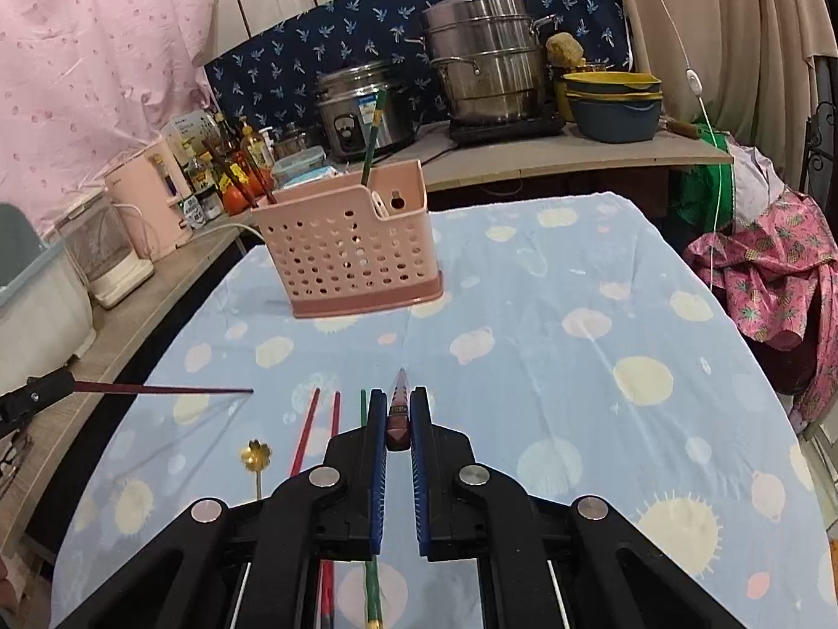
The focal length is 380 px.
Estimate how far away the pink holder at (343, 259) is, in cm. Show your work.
True span ≈ 15.8 cm
Opposite edges: (335, 177), (364, 312)
Apparent span = √((364 − 335)² + (312 − 177)²) = 138 px
Depth = focal length × true span ÷ apparent span = 380 × 15.8 ÷ 138 = 43.5 cm
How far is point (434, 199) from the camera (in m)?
0.711
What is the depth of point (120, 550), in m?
0.225
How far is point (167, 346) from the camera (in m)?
0.527
